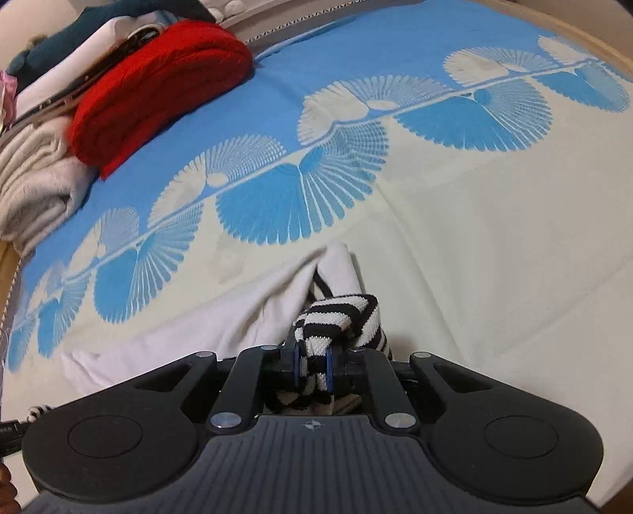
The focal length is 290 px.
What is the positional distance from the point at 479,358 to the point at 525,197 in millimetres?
178

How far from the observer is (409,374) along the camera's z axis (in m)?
0.082

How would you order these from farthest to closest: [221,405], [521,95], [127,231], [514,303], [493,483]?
[127,231], [521,95], [514,303], [221,405], [493,483]

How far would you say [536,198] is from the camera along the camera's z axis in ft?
0.798

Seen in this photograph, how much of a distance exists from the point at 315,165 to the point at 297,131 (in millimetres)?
106

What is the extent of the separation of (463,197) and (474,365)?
0.171 m

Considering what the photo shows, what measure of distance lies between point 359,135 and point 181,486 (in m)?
0.416

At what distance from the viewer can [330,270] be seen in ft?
0.881

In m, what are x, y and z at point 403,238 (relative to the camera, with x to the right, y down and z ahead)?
(0.085, -0.026, 0.277)

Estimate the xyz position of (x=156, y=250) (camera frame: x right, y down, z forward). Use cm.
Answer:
(-24.9, -2.3, 41.9)

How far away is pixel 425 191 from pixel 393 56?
1.362 feet

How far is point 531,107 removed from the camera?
307 millimetres

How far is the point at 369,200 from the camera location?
12.39 inches

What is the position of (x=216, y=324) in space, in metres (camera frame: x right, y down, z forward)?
(-0.102, 0.061, 0.291)

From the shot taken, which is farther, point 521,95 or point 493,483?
point 521,95

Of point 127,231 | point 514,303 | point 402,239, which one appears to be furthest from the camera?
point 127,231

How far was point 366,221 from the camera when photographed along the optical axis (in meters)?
0.302

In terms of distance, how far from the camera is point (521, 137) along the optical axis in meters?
0.288

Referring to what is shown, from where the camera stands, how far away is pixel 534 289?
0.205 metres

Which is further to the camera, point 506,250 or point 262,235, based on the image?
point 262,235

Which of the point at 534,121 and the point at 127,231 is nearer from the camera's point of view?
the point at 534,121

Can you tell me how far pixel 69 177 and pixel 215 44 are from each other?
569mm

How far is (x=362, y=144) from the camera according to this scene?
368 millimetres
